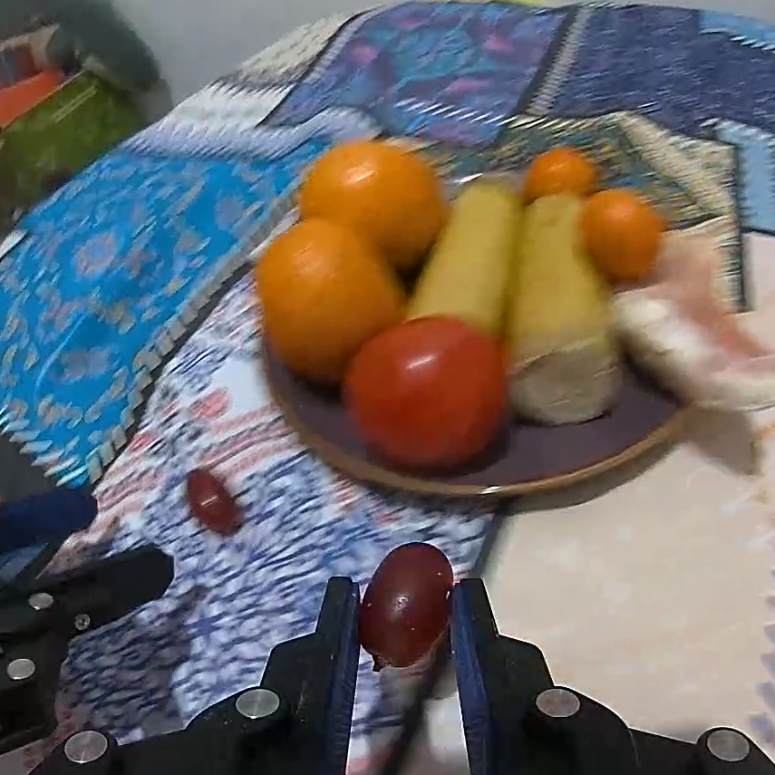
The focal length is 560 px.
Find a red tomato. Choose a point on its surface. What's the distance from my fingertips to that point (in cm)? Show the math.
Where the fingertips would meet: at (403, 616), depth ≈ 12.9 cm
Red tomato: at (427, 382), depth ≈ 15.9 cm
Ahead = object depth - fingertip depth = 15.9 - 12.9 = 3.0 cm
Right of the fingertips ≈ 0.7 cm
Down from the fingertips ≈ -5.9 cm
Total distance = sqrt(ahead^2 + right^2 + down^2) = sqrt(3.0^2 + 0.7^2 + (-5.9)^2) = 6.7 cm
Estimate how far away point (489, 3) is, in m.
0.432
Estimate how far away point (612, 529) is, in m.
0.168
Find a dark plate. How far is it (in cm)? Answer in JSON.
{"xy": [528, 460], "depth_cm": 17.5}
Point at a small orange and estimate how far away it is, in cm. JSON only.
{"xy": [326, 293], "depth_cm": 17.9}
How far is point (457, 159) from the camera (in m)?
0.319
